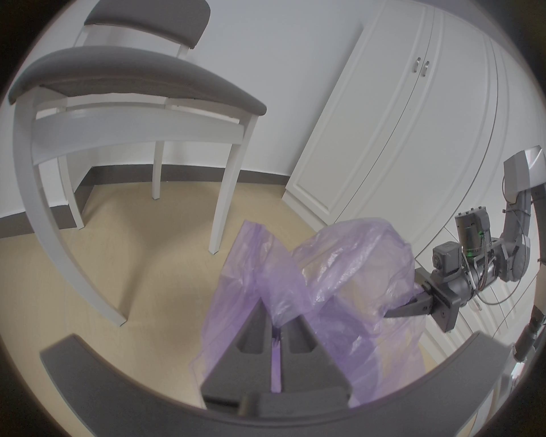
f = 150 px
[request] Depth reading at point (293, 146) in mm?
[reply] The scene depth at point (293, 146) is 1043 millimeters.
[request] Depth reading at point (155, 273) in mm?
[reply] The scene depth at point (155, 273) is 321 millimeters.
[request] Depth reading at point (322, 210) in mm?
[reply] The scene depth at point (322, 210) is 782 millimeters.
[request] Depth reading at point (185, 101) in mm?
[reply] The scene depth at point (185, 101) is 299 millimeters.
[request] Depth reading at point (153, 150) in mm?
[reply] The scene depth at point (153, 150) is 518 millimeters.
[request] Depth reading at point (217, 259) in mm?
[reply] The scene depth at point (217, 259) is 450 millimeters.
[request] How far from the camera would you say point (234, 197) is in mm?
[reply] The distance between the lens and point (234, 197) is 785 millimeters.
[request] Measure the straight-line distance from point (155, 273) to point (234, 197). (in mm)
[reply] Straight-line distance, point (155, 273) to point (234, 197): 543 millimeters.
